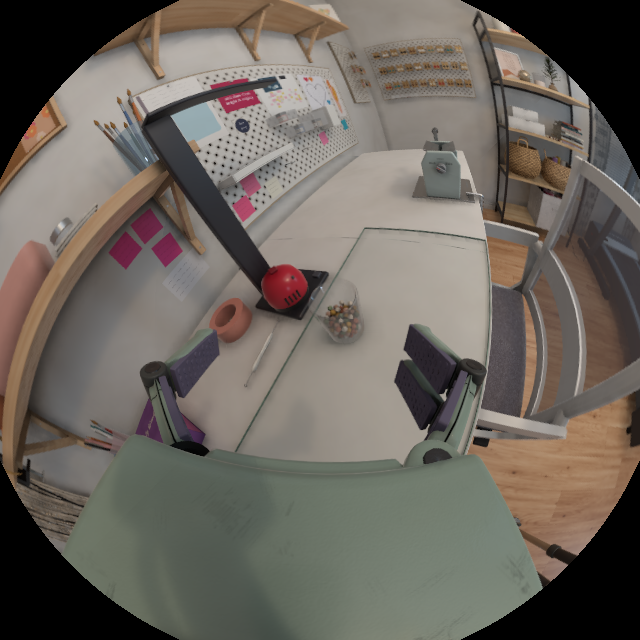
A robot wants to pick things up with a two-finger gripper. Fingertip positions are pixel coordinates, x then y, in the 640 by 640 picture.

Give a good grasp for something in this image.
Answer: [[252, 351], [272, 357]]

